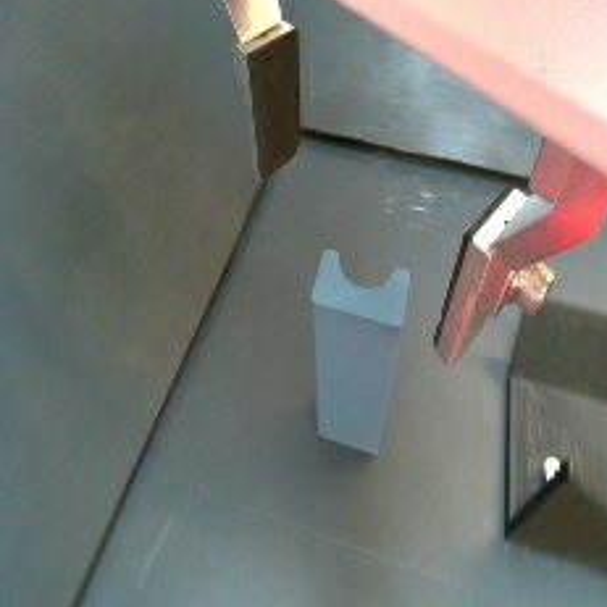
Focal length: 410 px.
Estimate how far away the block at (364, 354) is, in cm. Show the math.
Real size: about 3.6 cm
Opposite edges: (317, 346), (394, 359)
Size in the image = sqrt((394 - 317)^2 + (359 - 346)^2) = 78 px
Depth = focal length * real size / size in the image = 410 * 3.6 / 78 = 18.9 cm
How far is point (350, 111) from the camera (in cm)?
36.2
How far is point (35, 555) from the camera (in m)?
0.195
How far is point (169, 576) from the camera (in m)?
0.215
